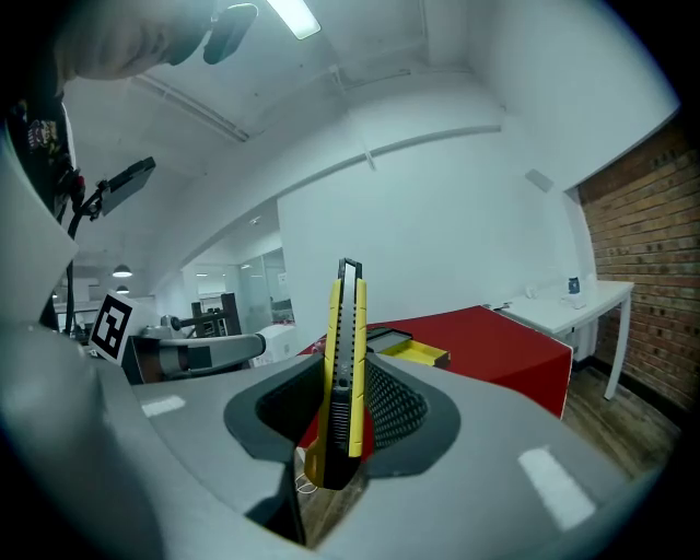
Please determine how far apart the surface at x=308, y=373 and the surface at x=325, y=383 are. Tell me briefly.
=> Straight-line distance, the surface at x=308, y=373 to the surface at x=325, y=383: 0.019m.
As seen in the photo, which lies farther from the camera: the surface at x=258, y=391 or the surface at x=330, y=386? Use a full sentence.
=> Of the pair the surface at x=258, y=391 and the surface at x=330, y=386, the one farther out is the surface at x=330, y=386.
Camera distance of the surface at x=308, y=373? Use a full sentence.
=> Along the camera's viewing axis, the surface at x=308, y=373 is 0.086m out.
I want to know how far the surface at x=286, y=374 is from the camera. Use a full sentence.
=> From the look of it, the surface at x=286, y=374 is 0.076m from the camera.
